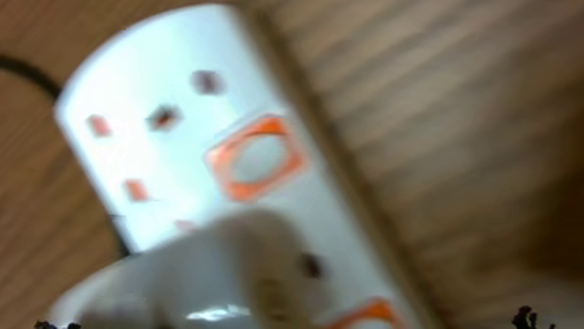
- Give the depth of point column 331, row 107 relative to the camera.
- 0.131 metres.
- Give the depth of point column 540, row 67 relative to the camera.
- 0.107 metres.
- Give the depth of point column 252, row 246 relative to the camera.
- 0.099 metres.
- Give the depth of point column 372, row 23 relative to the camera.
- 0.123 metres.
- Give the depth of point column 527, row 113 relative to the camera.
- 0.110 metres.
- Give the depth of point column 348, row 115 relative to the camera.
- 0.129 metres.
